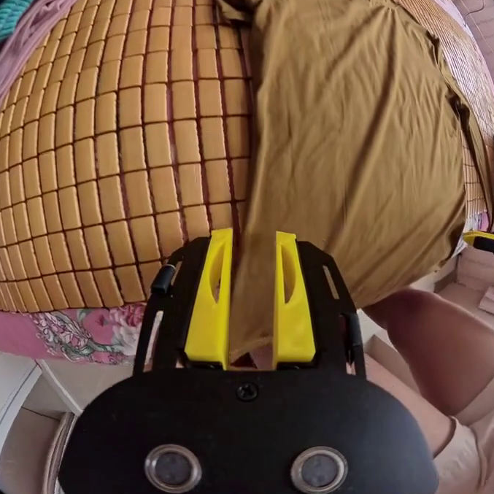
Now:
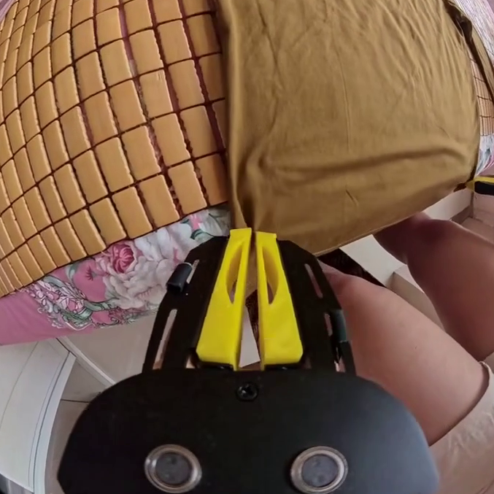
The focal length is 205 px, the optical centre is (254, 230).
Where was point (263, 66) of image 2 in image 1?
[282, 174]
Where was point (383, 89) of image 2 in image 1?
[377, 193]
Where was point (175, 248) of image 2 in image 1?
hidden
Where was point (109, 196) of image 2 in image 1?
[136, 264]
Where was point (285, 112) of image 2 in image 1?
[293, 216]
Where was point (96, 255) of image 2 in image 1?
[113, 307]
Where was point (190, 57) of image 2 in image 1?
[223, 155]
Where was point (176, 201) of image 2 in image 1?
hidden
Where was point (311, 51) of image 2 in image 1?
[323, 161]
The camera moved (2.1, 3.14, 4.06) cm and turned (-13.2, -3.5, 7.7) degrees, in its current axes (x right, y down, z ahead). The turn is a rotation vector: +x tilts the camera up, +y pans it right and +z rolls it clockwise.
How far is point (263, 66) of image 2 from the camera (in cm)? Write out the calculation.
In image 1: (282, 174)
Lens distortion: too large to triangulate
Depth ≈ 13.6 cm
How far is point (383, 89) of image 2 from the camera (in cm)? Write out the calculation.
In image 1: (377, 193)
Lens distortion: too large to triangulate
Depth ≈ 15.9 cm
